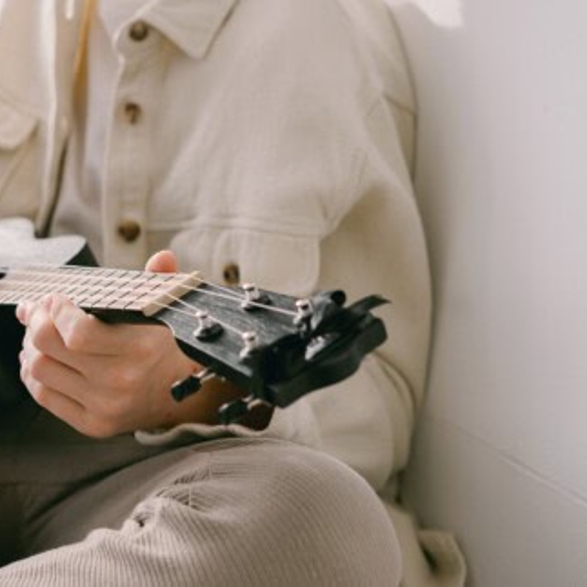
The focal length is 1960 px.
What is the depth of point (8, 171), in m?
1.897
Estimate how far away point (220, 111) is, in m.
1.687
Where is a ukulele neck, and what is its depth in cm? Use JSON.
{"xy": [93, 288], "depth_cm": 145.7}
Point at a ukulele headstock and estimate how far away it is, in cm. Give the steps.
Pixel: (271, 342)
Opposite edges: (179, 342), (384, 340)
Span in the image = sqrt((384 - 179)**2 + (342 - 340)**2) = 205 px
Physical span ~ 12.9 cm
Distance = focal length * physical span / span in the image = 1960 * 12.9 / 205 = 123.3 cm
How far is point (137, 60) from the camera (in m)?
1.729
